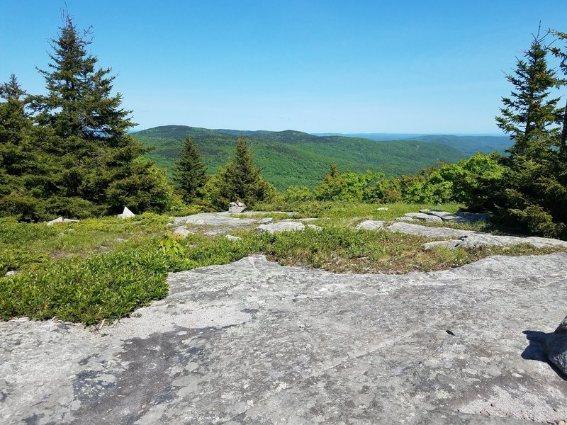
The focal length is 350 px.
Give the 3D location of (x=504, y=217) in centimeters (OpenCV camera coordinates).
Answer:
(1015, 21, 1611)

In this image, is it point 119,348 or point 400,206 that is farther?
point 400,206

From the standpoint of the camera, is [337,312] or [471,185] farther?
[471,185]

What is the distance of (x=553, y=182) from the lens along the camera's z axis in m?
13.7

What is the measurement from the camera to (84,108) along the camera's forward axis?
27891 mm

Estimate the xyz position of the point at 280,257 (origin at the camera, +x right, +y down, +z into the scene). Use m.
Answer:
(-0.09, 1.34, 10.45)

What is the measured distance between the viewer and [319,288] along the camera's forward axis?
776 centimetres

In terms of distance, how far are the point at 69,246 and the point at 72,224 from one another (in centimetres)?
766

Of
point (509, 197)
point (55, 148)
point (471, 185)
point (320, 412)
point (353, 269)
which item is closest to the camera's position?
point (320, 412)

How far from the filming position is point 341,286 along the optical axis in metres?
7.83

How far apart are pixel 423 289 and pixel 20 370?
7060 mm

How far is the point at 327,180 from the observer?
2349 inches

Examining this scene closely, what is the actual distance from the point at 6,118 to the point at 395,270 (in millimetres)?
27493

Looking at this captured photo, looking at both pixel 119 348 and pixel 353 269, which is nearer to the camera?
pixel 119 348

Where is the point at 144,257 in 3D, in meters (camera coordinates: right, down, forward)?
(-3.49, 1.13, 8.84)

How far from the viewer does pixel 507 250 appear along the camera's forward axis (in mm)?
10516

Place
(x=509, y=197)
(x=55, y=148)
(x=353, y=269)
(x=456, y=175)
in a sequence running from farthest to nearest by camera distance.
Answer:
(x=456, y=175), (x=55, y=148), (x=509, y=197), (x=353, y=269)

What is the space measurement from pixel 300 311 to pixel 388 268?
3660 millimetres

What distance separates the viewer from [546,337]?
508cm

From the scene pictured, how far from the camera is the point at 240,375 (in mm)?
4699

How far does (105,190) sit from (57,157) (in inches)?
162

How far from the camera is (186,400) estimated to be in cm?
422

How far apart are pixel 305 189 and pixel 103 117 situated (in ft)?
105
